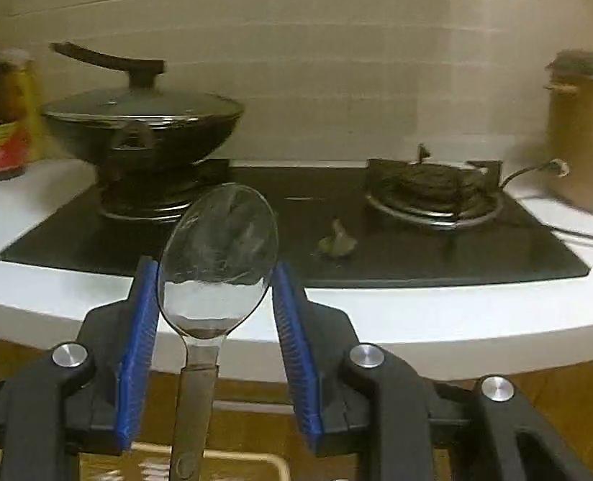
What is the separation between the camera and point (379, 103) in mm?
862

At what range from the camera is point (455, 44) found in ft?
2.641

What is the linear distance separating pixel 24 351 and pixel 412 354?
40.6 cm

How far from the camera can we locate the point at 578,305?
1.315 ft

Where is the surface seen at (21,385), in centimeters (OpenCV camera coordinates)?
(-4.8, 2.9, 6.7)

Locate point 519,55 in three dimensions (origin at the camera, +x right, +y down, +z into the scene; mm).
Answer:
(495, -366, 807)

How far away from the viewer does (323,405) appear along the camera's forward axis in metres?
0.079

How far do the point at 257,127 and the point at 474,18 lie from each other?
0.517m

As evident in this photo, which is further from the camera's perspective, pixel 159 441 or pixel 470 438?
pixel 159 441

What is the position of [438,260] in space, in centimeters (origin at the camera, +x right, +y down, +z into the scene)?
(16.3, 2.7, 49.2)

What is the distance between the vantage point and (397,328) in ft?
1.281

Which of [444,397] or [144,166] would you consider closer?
[444,397]

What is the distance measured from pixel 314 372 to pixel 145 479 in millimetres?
211

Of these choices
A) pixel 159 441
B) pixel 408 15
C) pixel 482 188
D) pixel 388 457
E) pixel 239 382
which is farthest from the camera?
pixel 408 15

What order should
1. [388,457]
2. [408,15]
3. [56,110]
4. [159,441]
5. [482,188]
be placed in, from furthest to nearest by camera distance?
[408,15], [482,188], [56,110], [159,441], [388,457]

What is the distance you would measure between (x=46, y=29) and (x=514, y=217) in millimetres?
996

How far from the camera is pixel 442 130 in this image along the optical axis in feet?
2.889

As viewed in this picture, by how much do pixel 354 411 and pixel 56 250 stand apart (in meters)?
0.515

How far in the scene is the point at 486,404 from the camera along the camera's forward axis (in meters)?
0.075

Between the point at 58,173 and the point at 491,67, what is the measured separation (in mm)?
929

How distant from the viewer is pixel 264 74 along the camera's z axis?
84.2 cm

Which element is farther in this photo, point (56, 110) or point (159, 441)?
point (56, 110)

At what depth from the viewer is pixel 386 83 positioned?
0.844 meters
